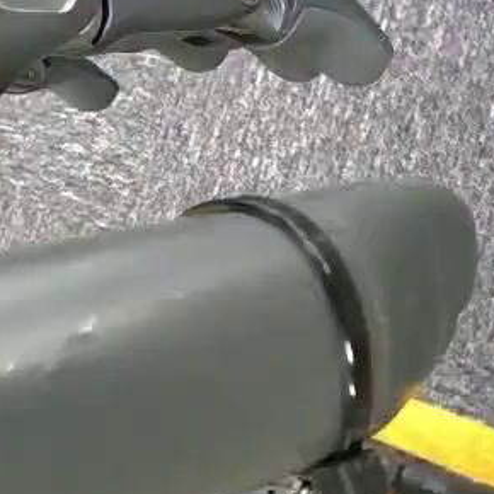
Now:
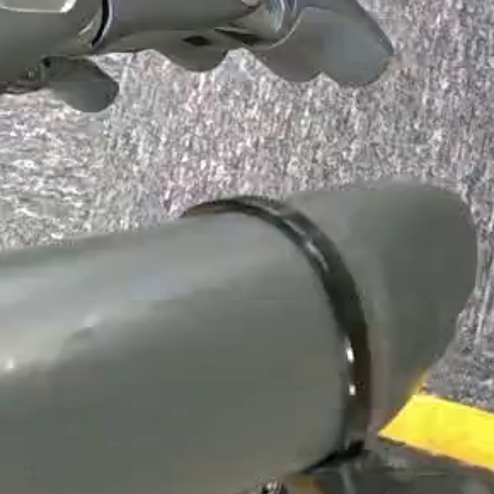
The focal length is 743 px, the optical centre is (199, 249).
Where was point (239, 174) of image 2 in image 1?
[291, 175]
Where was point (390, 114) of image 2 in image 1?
[455, 125]
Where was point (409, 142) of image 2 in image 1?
[473, 155]
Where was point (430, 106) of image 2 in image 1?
out of view
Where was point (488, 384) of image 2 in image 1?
out of view
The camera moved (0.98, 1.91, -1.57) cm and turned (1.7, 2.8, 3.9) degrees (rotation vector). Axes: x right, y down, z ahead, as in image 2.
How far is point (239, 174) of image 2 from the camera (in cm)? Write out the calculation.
Match in image 1: (291, 175)
Lens distortion: small
With the camera's turn undone = (291, 175) rotated by (-1.7, -2.8, -3.9) degrees = (250, 193)
Disparity in y = 193 − 174 = 19 px
Pixels from centre = 193 − 249 = -56 px
Depth = (focal length × move down − pixels from centre × move ahead) ÷ disparity = (743 × 1.91 − (-56) × (-1.57)) ÷ 19 = (1419.13 − 87.92) ÷ 19 = 1331.21 ÷ 19 = 70.1 cm
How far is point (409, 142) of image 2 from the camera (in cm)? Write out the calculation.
Match in image 1: (473, 155)
Lens distortion: small
With the camera's turn undone = (473, 155) rotated by (-1.7, -2.8, -3.9) degrees = (425, 162)
Disparity in y = 162 − 142 = 20 px
Pixels from centre = 162 − 249 = -87 px
Depth = (focal length × move down − pixels from centre × move ahead) ÷ disparity = (743 × 1.91 − (-87) × (-1.57)) ÷ 20 = (1419.13 − 136.59) ÷ 20 = 1282.54 ÷ 20 = 64.1 cm
